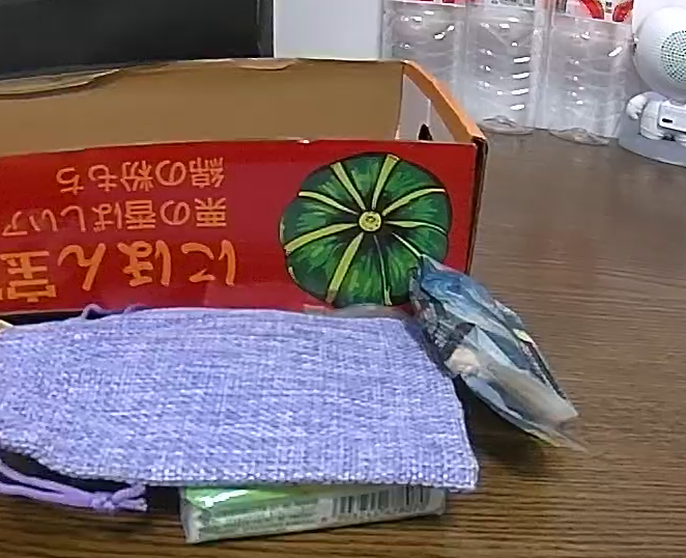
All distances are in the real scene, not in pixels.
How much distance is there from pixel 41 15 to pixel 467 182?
40.5 centimetres

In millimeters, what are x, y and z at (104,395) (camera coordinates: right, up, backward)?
(-61, -28, -189)

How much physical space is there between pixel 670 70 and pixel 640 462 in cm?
46.1

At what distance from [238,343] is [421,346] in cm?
5.4

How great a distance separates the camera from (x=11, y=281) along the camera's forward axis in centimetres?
27.2

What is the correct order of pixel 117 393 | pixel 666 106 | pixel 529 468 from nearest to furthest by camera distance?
pixel 117 393 < pixel 529 468 < pixel 666 106

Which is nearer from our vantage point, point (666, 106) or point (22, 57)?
point (22, 57)

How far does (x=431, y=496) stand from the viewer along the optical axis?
18.8 centimetres

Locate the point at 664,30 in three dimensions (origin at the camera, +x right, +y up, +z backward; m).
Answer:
(0.255, 0.214, -0.566)

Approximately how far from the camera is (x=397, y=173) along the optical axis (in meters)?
0.261

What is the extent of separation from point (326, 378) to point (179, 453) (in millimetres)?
47

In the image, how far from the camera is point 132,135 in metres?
0.473

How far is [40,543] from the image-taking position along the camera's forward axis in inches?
6.91

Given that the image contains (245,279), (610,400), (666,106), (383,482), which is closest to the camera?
(383,482)

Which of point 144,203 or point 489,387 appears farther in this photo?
point 144,203

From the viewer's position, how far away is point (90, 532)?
0.181 meters

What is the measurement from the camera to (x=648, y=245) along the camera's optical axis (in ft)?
1.309

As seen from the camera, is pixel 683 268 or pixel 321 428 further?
pixel 683 268

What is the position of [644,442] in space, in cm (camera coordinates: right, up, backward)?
(9.5, -4.7, -22.7)

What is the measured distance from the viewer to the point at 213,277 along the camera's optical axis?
0.901 ft

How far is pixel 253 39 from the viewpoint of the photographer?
0.534 meters

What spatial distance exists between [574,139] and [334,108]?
0.821 ft

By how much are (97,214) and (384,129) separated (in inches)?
9.91
